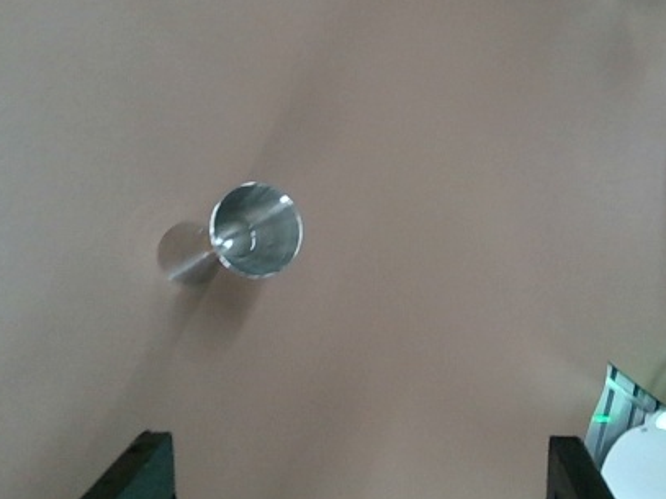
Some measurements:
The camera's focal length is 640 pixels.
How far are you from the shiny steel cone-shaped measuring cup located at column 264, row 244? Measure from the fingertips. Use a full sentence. Right now, the shiny steel cone-shaped measuring cup located at column 264, row 244 is 19.0 cm from the gripper tips.
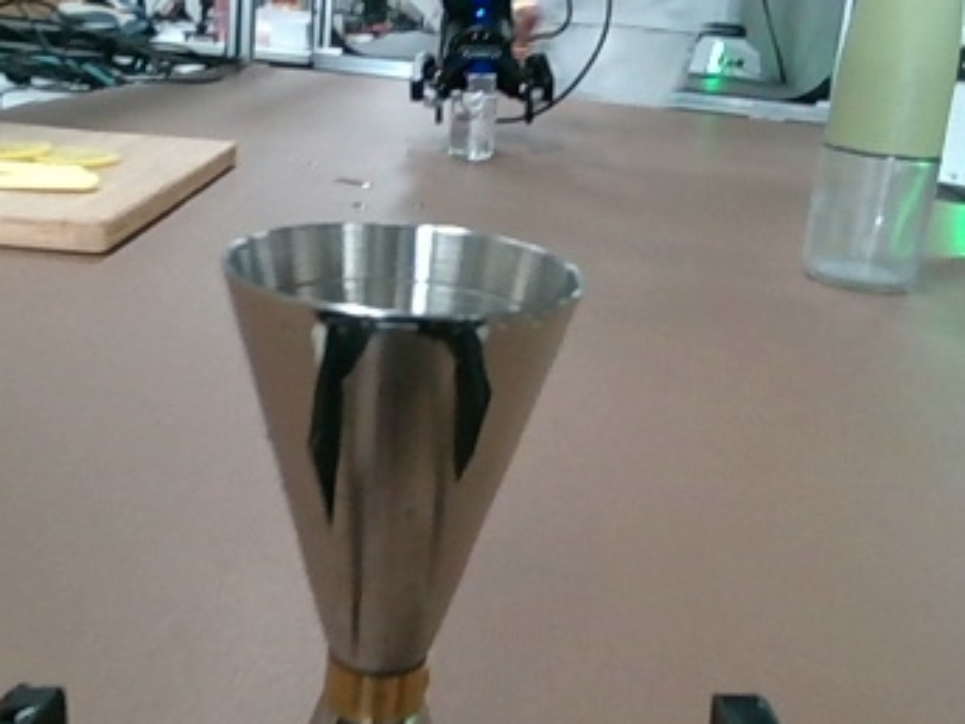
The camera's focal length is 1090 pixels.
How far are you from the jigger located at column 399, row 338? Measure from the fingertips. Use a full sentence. Right now, the jigger located at column 399, row 338 is 7.2 cm from the gripper tips.
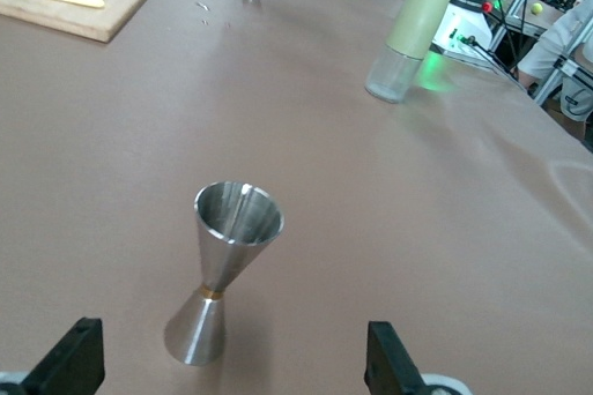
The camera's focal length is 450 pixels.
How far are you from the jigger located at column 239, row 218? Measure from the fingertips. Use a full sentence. Right now, the jigger located at column 239, row 218 is 9.6 cm from the gripper tips.
